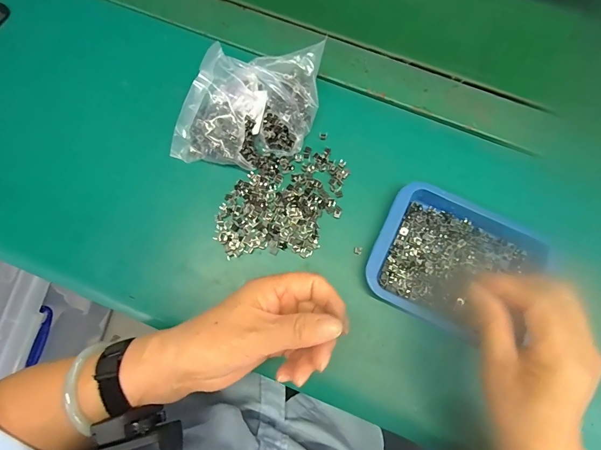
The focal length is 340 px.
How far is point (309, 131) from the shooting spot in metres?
0.36

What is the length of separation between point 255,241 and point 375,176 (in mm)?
139

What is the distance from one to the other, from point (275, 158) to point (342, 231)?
101 mm

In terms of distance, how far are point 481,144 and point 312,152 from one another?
17.8 cm

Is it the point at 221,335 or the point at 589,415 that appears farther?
the point at 589,415

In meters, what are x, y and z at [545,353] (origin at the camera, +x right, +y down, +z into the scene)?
(0.143, 0.075, 0.199)

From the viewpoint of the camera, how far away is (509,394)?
0.706 feet

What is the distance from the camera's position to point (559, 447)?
0.681ft

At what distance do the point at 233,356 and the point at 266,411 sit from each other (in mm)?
197

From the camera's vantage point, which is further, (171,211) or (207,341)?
(171,211)

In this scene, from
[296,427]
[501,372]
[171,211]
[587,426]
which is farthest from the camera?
[171,211]

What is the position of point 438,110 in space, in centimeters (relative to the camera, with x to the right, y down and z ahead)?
(14.7, -12.3, 36.2)

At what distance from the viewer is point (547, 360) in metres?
0.20

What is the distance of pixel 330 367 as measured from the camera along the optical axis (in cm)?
34.4

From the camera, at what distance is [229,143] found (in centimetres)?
33.5

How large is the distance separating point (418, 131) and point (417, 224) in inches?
4.00

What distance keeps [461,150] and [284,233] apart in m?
0.20

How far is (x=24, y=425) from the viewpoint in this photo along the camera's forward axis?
9.38 inches

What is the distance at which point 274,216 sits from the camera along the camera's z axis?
1.101 ft

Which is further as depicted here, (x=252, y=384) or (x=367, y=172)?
(x=252, y=384)

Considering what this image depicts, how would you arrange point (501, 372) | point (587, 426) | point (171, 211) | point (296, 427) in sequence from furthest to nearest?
point (171, 211) > point (296, 427) > point (587, 426) > point (501, 372)

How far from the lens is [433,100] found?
364 mm

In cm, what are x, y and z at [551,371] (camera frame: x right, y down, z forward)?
(14.6, 8.5, 19.8)
